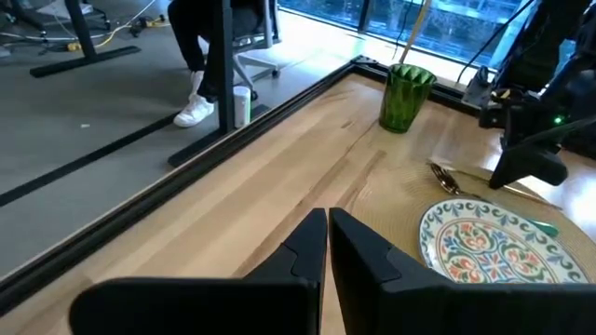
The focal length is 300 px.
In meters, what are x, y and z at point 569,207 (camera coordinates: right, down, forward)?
(0.427, 0.059, 0.474)

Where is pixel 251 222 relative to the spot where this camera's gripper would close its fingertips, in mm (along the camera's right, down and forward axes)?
(-73, 49, 280)

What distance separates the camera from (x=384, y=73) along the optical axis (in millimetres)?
758

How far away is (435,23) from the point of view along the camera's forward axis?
2998mm

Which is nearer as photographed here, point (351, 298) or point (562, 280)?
point (351, 298)

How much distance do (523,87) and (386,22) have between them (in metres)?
3.030

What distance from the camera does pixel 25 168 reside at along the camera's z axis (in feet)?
4.459

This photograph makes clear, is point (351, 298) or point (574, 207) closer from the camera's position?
point (351, 298)

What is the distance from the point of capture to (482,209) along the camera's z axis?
0.431 meters

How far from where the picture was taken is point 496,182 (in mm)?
467

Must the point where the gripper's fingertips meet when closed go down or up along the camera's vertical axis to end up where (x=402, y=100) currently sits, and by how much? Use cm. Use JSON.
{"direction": "up", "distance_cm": 14.3}

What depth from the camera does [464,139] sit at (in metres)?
0.591

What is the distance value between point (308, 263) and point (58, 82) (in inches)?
99.79

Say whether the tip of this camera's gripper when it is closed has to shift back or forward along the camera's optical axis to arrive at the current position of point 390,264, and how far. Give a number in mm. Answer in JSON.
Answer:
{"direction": "back", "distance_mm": 44}

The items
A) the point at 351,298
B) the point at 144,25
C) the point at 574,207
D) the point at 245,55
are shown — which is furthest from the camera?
the point at 144,25

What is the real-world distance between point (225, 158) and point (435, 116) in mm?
454

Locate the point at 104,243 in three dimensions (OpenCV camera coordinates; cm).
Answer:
(-22.5, 8.4, 34.4)

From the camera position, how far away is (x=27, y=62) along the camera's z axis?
6.881ft

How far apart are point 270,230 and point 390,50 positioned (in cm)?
309.3

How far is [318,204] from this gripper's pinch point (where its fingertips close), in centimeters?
31.6

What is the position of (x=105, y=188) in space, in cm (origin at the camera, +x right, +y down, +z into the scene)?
(-86.0, 8.1, 131.9)

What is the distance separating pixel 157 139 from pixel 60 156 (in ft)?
1.453

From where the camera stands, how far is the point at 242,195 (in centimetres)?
42.2

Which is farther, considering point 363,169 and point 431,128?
point 431,128

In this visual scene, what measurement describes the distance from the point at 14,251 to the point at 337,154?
1.251 m

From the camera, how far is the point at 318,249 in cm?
7.2

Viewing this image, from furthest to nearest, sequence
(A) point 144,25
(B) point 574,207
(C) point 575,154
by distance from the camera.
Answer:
1. (A) point 144,25
2. (C) point 575,154
3. (B) point 574,207
